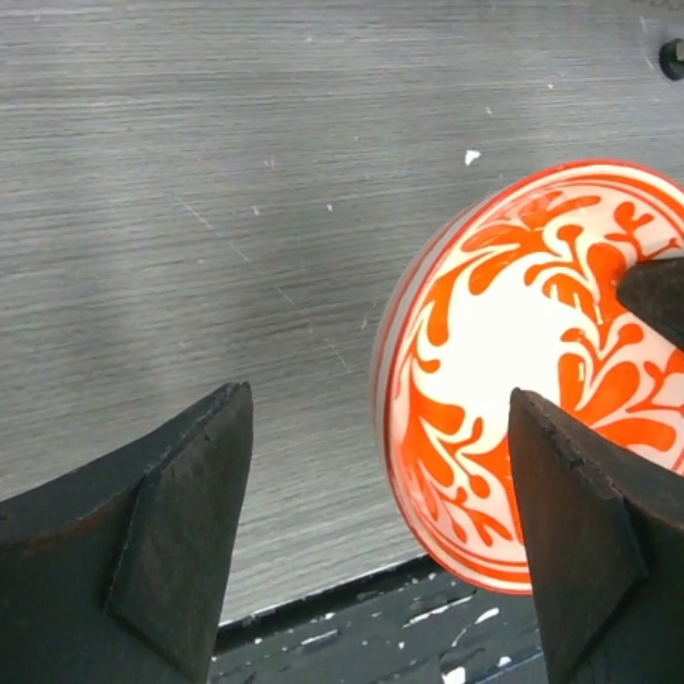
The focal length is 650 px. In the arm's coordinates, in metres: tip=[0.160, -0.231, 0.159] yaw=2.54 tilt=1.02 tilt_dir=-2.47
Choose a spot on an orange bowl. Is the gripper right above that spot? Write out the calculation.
Orange bowl: pixel (506, 315)
Going straight down, the gripper lands at: (377, 405)
Gap right in the image ≈ 0.060 m
Gap up in the image ≈ 0.026 m
Image right, in the arm's axes = (cos(yaw), sin(yaw)) = (cos(2.54), sin(2.54)) = (-0.824, 0.566)
Image up, in the arm's axes = (-sin(yaw), cos(yaw)) = (-0.566, -0.824)
Move = gap right · image right + gap up · image up = 0.060 · (-0.824, 0.566) + 0.026 · (-0.566, -0.824) = (-0.064, 0.013) m
Target = tip + move = (0.160, -0.231) + (-0.064, 0.013) = (0.096, -0.218) m
Length of the move = √((-0.064)² + 0.013²) = 0.065 m
Lined up (within 0.02 m)? 0.065 ≥ 0.02, so no
